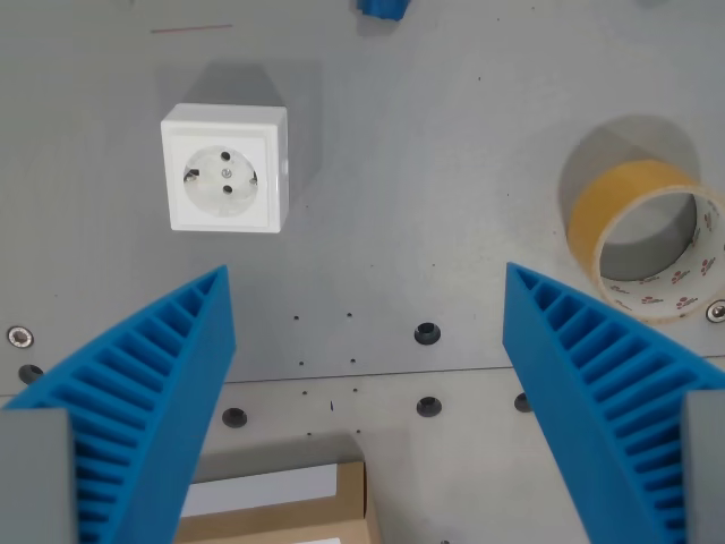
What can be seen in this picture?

A gripper with blue ribbed fingers is over a grey surface with a white power socket, a roll of tape, a cardboard box and part of a blue object at the top edge.

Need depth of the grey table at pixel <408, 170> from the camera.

42 cm.

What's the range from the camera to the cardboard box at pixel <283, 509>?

It's about 48 cm away.

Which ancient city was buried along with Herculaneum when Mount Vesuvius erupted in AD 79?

Pompeii

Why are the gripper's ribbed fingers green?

They're blue, not green.

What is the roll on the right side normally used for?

It is tape, normally used for sticking things together or sealing packages.

